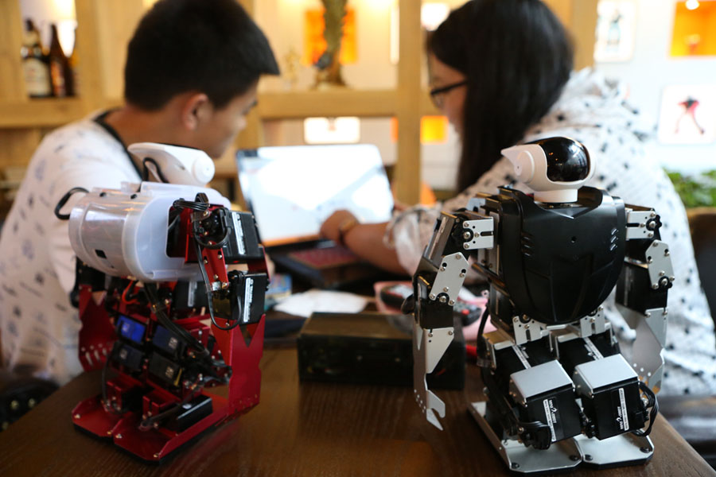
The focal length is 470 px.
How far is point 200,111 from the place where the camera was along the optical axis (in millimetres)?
1103

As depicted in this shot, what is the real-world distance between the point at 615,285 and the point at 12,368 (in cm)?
126

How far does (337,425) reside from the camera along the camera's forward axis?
618mm

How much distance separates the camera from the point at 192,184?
24.6 inches

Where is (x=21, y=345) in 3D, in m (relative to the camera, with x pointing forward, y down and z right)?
(1.09, 0.25, -0.78)

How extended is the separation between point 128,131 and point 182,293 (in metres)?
0.71

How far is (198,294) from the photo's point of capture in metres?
0.62

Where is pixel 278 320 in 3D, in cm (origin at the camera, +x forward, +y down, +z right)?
(91, 16, -15)

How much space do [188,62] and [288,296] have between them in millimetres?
569

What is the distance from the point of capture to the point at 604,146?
0.93m

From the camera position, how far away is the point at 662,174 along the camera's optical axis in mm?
1002

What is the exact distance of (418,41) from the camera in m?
1.61

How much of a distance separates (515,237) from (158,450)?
1.58 ft

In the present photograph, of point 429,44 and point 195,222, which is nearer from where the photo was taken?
point 195,222

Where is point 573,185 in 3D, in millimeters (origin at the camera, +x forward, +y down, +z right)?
(534, -60, 243)

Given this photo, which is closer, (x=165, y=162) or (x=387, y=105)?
(x=165, y=162)

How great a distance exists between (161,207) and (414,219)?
68 centimetres

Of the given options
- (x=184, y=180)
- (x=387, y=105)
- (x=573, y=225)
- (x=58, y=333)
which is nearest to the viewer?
(x=573, y=225)

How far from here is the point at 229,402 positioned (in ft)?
1.84

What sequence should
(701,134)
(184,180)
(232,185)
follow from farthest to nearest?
(701,134) > (232,185) > (184,180)

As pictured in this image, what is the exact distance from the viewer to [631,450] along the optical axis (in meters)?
0.55

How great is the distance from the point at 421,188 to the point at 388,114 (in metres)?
0.30

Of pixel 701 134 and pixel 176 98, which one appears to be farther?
pixel 701 134
